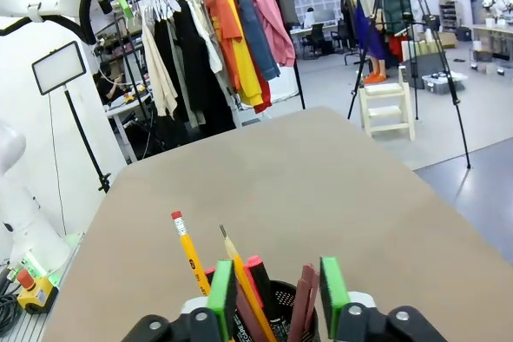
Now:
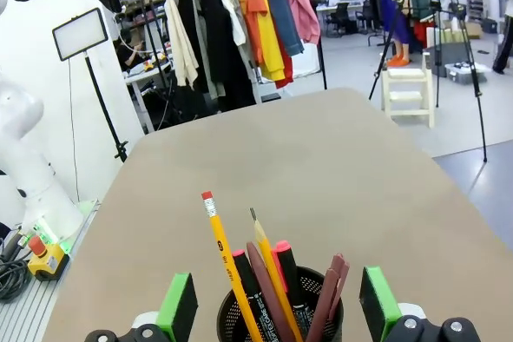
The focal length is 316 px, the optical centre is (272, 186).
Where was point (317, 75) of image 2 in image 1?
[296, 98]
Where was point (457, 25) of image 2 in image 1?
[431, 36]
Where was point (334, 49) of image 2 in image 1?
[312, 71]
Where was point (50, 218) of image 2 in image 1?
[37, 251]
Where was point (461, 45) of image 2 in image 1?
[436, 56]
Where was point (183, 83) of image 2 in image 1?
[163, 113]
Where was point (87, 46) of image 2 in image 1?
[66, 79]
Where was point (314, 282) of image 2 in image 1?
[290, 295]
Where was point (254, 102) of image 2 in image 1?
[234, 127]
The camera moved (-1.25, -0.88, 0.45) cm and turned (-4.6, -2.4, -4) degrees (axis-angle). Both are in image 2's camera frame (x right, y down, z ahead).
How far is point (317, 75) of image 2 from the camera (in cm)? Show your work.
Same point in image 1: (296, 98)
Lens distortion: too large to triangulate
Depth by eye ~ 385.6 cm
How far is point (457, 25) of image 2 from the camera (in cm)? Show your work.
Same point in image 1: (431, 36)
Lens distortion: too large to triangulate
Depth by eye ~ 318.1 cm
